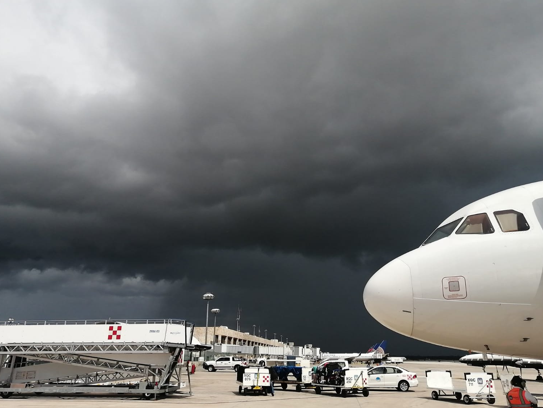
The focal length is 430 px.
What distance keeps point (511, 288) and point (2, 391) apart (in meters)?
30.5

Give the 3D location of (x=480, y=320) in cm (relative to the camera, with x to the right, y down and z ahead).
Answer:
(299, 167, 613)

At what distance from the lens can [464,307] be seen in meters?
6.14

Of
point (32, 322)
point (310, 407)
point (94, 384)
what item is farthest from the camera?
point (94, 384)

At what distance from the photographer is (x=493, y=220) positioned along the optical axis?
267 inches

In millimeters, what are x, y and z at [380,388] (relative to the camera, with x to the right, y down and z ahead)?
(8506, 14298, 33342)

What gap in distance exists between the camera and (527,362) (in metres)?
59.8

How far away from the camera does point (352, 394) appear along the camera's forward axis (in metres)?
30.3

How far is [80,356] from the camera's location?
27.0 meters

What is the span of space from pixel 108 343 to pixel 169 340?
3578 mm

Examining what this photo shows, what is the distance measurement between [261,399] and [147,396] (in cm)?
716

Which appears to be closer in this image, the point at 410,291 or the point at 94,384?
the point at 410,291

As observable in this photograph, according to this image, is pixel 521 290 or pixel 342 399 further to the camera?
pixel 342 399

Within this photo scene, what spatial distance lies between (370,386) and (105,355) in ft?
63.2

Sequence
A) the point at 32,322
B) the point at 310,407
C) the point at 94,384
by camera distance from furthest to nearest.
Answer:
1. the point at 94,384
2. the point at 32,322
3. the point at 310,407

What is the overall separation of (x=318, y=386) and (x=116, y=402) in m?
14.0

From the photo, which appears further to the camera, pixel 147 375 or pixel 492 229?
pixel 147 375

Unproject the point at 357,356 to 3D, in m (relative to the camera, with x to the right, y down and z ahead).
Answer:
(15.43, 27.31, 77.01)

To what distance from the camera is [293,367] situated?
33.4 meters

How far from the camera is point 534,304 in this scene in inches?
239

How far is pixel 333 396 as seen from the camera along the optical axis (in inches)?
1150

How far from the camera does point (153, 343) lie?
25864mm

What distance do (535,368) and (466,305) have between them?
5020cm
